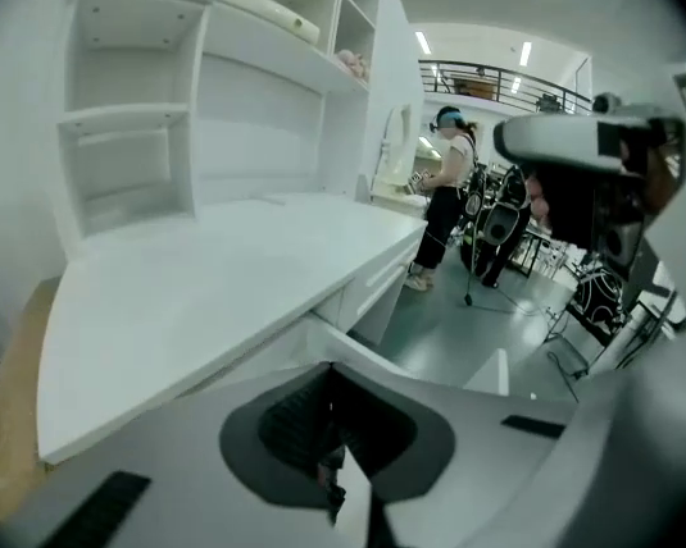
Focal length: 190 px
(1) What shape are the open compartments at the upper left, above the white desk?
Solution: They are roughly rectangular, like open boxes.
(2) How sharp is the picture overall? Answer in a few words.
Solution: Rather soft and slightly blurry.
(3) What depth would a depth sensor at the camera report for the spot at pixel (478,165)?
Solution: 42.6 inches
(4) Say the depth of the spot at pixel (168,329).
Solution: 5.4 inches
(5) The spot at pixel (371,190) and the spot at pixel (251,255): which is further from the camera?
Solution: the spot at pixel (371,190)
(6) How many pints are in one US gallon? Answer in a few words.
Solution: Eight pints.
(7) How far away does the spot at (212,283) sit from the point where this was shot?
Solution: 8.2 inches
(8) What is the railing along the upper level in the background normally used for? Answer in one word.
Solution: Safety
